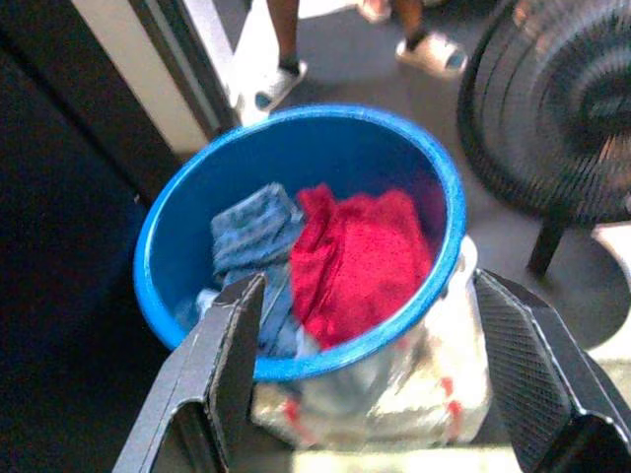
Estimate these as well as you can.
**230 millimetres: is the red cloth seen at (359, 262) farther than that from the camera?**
yep

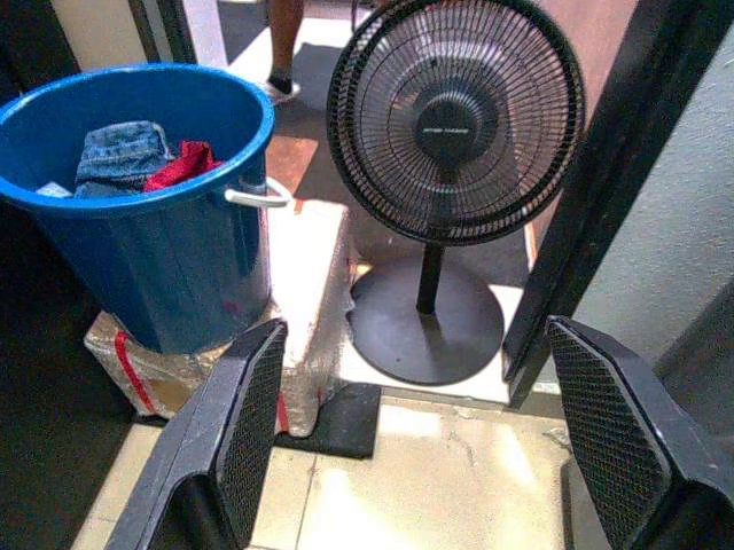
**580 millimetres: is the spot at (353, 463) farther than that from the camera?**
yep

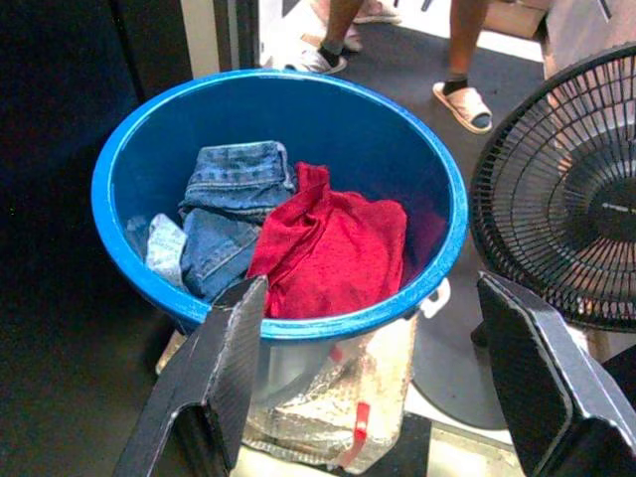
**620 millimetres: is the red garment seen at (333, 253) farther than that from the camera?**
nope

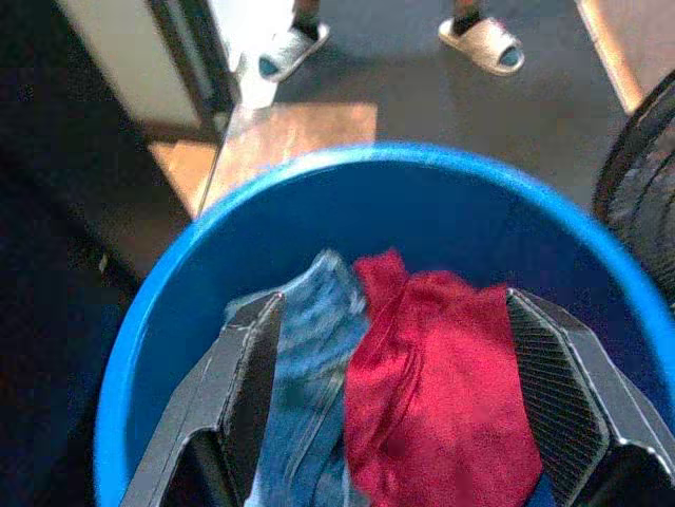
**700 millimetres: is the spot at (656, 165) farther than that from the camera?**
nope

